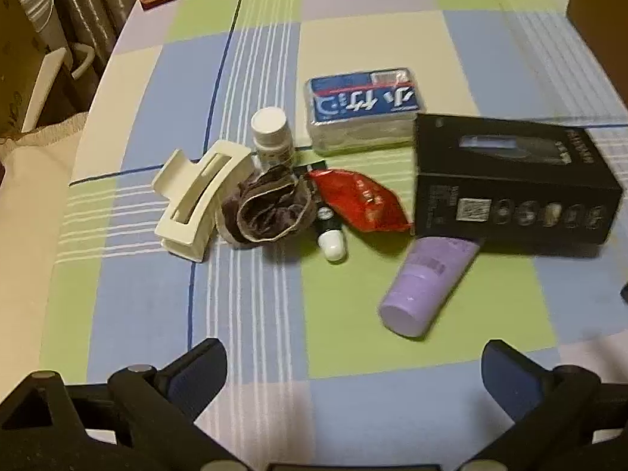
Operator: which is wider irl, the black carton at [490, 179] or the purple tube?
Robot: the black carton
Operator: With respect to the black carton at [490, 179], what is the relative position of the purple tube at [434, 265] along the camera's left/right, up/down and forward/back axes? Roughly is fine.
Robot: left by 3 centimeters / down by 5 centimeters / forward by 1 centimeter
